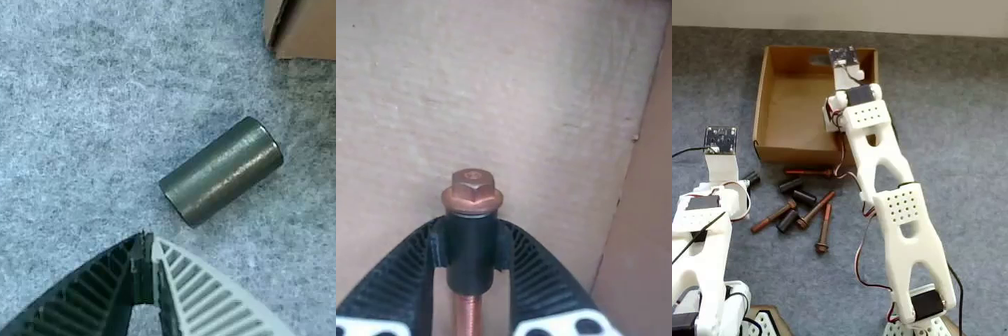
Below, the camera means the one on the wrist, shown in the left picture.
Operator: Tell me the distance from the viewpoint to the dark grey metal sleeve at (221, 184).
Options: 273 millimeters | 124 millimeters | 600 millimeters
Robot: 124 millimeters
